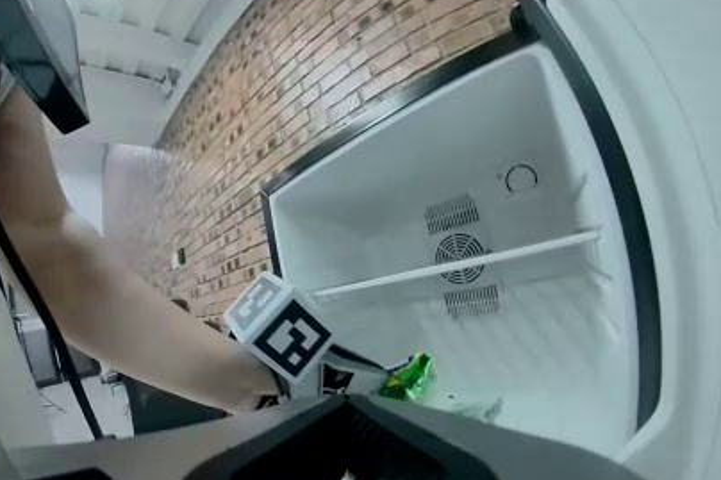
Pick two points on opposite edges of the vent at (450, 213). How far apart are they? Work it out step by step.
True size: about 7.7 cm
Endpoints: (427, 221), (475, 206)
Apparent size = sqrt((475 - 427)^2 + (221 - 206)^2) = 50 px
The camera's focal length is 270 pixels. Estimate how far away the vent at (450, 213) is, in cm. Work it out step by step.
Distance = focal length * true size / apparent size = 270 * 7.7 / 50 = 41.6 cm
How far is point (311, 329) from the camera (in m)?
0.22
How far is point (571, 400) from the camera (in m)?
0.27
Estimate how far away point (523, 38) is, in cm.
15.0
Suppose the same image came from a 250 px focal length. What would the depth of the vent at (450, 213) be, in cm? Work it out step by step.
Distance = focal length * true size / apparent size = 250 * 7.7 / 50 = 38.5 cm
